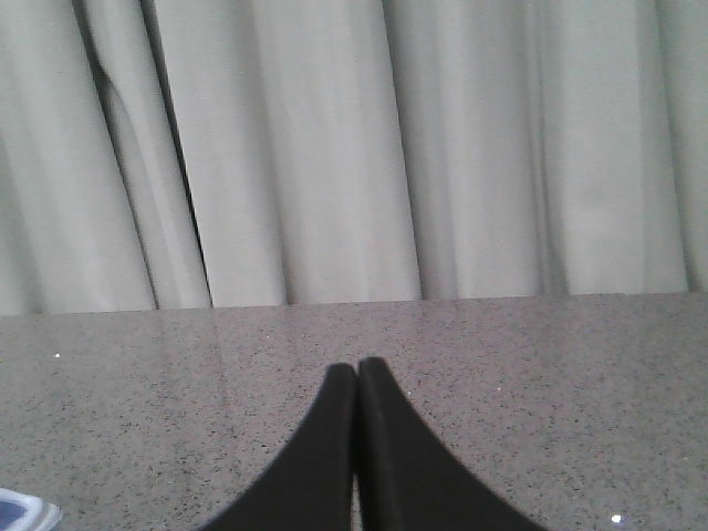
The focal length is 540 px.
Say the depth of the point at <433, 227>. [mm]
Its depth is about 644 millimetres.
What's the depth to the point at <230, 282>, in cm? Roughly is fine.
The depth is 68 centimetres.
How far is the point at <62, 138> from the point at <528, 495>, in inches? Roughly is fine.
Around 24 inches.
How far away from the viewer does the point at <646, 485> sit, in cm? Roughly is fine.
About 33 centimetres.
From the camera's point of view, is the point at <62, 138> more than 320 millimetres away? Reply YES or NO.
YES
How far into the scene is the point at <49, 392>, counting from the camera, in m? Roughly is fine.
0.52 metres, roughly.
